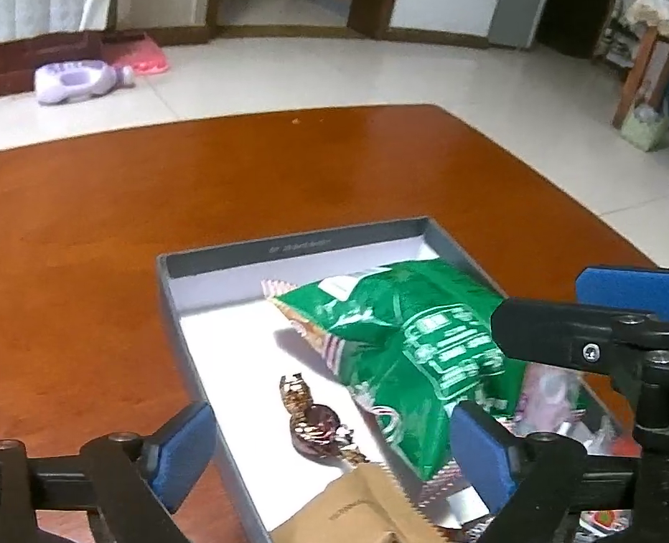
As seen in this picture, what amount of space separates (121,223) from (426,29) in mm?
3182

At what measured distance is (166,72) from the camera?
1977 mm

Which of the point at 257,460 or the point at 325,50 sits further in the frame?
the point at 325,50

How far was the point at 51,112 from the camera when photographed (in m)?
1.56

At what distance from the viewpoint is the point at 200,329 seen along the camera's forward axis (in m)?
0.29

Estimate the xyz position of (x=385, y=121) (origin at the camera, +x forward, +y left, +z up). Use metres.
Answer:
(0.587, -0.057, 0.170)

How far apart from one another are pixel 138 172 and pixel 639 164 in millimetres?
2504

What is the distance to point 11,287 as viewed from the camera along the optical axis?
11.38 inches

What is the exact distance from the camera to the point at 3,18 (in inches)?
56.28

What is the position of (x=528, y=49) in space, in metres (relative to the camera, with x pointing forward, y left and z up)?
(3.764, -1.537, 1.760)

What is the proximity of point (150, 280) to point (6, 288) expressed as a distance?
0.10 metres

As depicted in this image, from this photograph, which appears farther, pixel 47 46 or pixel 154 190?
pixel 47 46

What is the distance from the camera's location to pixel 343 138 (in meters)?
0.53

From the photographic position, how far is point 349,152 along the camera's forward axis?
0.51 m

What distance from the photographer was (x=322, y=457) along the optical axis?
24.1 cm

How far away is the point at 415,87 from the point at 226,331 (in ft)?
7.44

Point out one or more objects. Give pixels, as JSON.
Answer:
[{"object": "green snack bag", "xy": [410, 337]}, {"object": "grey box", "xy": [296, 245]}, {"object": "dark wrapped candy", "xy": [317, 427]}, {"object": "pink packet", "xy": [547, 391]}, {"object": "brown paper packet", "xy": [360, 516]}]
